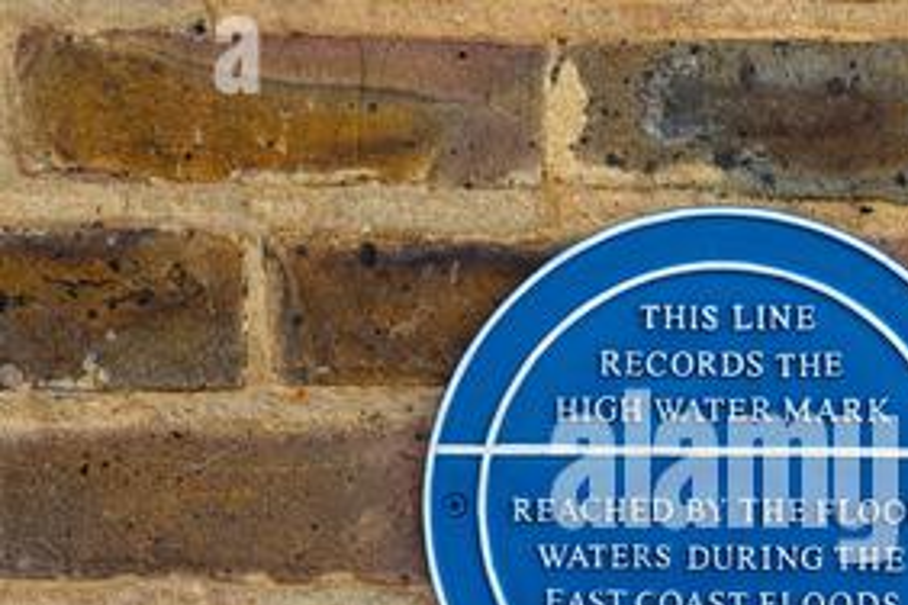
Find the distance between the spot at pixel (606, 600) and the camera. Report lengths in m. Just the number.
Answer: 1.22
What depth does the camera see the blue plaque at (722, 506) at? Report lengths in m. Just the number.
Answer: 1.22
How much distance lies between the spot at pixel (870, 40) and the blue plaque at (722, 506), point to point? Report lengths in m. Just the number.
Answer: 0.20
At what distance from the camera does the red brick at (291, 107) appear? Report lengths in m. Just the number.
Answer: 1.22
